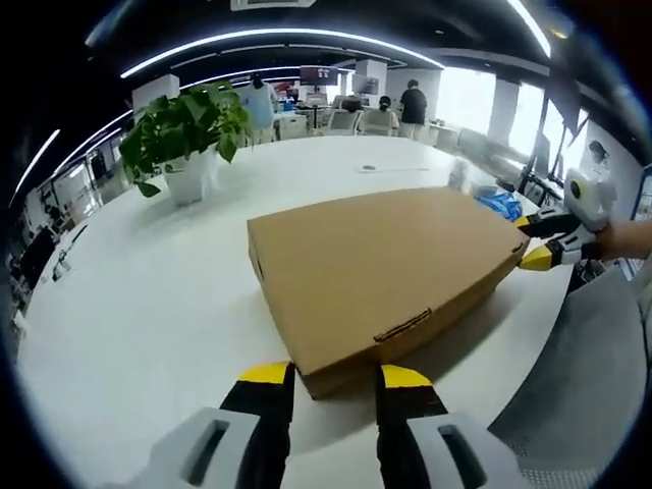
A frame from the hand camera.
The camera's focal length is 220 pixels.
I'd like to know the distance between the potted plant at (188, 132) and the table at (153, 306). Give it in cm. Roughly is fine. Number only.
Answer:
33
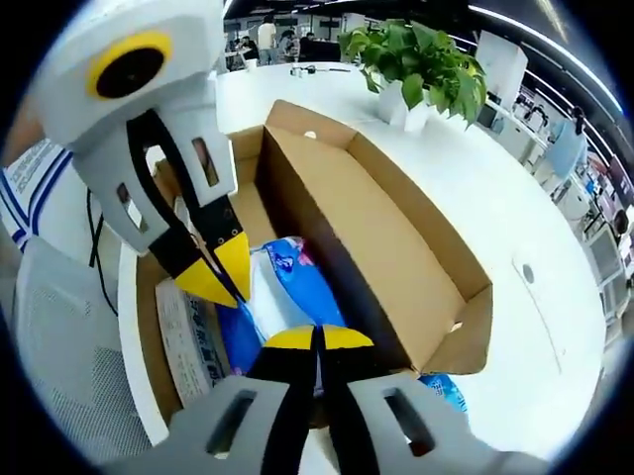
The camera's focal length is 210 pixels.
I'd like to know the distance between the point at (201, 158) and the point at (264, 225). Give it in cm. Roughly is fine. Number only.
Answer:
16
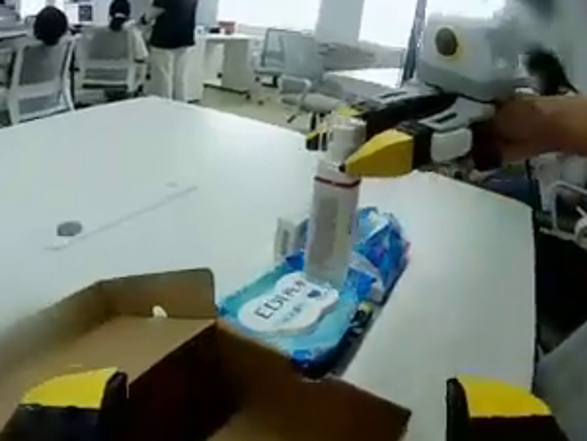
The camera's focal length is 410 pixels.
I'd like to know the distance between the point at (328, 365) and the white bottle at (332, 211). Give it in cm. Roughly is fine. Number only.
Answer:
17
